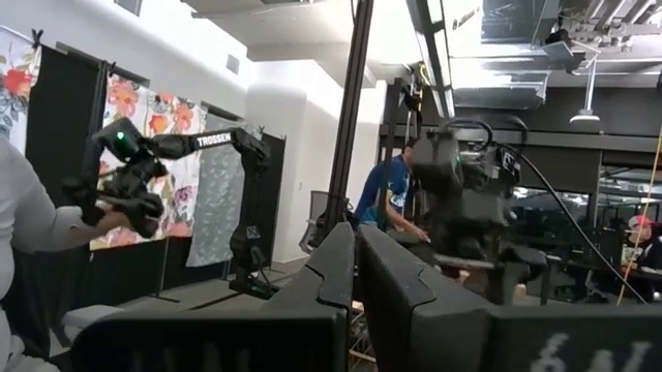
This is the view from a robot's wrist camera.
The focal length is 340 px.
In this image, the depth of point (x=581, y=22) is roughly 8.6 feet.
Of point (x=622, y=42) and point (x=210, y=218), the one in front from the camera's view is point (x=622, y=42).
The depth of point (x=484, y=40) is 8.6 feet.
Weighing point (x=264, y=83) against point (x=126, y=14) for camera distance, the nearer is point (x=126, y=14).
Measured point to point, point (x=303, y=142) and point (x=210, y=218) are 5.6 feet apart.
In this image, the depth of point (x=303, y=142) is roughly 15.1 feet.
